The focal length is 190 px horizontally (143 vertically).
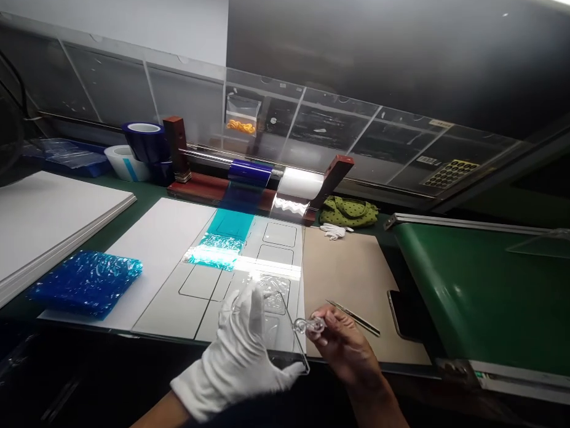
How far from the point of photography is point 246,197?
670 millimetres

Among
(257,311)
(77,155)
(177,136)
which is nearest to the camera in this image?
(257,311)

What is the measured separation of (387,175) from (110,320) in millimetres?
981

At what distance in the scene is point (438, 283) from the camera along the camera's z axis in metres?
0.48

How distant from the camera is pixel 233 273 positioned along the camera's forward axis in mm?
532

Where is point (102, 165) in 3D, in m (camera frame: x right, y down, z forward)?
(-0.709, -0.248, 0.690)

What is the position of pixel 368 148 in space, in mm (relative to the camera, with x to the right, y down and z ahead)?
(279, -292, 658)

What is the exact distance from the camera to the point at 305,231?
732 mm

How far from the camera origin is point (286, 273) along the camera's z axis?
575 mm

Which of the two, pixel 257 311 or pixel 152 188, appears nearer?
pixel 257 311

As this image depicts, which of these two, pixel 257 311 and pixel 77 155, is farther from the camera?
pixel 77 155

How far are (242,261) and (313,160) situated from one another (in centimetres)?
56.4

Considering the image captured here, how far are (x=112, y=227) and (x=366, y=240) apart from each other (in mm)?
907

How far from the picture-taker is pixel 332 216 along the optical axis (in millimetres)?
765

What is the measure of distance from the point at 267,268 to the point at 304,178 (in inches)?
15.31

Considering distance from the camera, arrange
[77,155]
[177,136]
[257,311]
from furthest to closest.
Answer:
[77,155] > [177,136] > [257,311]

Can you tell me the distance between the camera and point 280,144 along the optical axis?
2.190ft

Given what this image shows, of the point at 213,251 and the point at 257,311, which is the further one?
the point at 213,251

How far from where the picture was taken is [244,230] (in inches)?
25.22

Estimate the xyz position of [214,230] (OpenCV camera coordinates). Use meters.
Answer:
(-0.238, 0.073, 0.630)

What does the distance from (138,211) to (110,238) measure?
133 mm

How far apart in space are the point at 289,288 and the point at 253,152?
62.3cm

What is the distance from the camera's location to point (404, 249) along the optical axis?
0.58 metres
